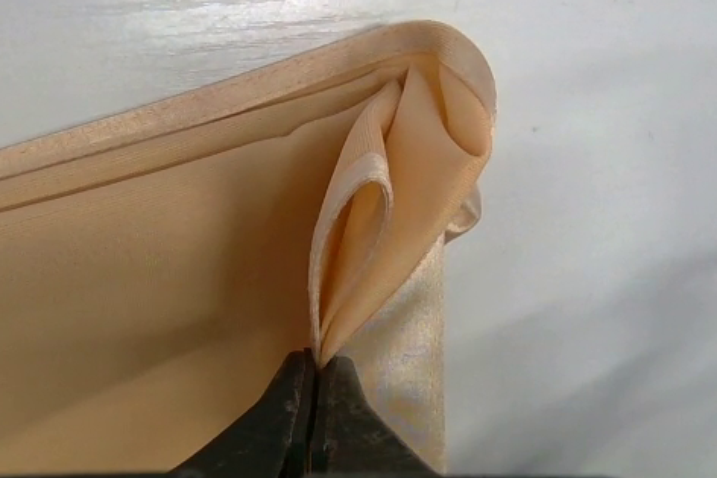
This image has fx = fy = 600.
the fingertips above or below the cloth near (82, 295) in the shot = Below.
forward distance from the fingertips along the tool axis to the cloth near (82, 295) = 0.6 cm.
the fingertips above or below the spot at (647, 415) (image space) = Above.
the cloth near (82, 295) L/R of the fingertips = Left.
